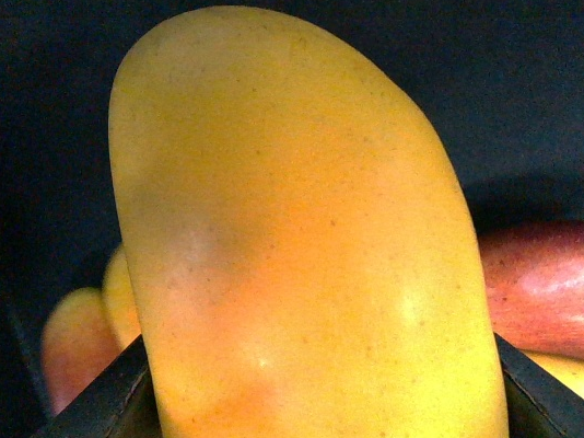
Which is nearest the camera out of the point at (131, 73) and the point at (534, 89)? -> the point at (131, 73)
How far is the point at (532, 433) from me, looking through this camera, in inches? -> about 3 in
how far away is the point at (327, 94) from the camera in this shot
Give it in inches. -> about 3 in
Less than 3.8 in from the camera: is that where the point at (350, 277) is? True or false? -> true
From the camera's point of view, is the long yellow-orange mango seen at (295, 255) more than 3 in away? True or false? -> false
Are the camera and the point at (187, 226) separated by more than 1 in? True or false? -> true
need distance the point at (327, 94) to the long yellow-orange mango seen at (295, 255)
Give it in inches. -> about 1 in
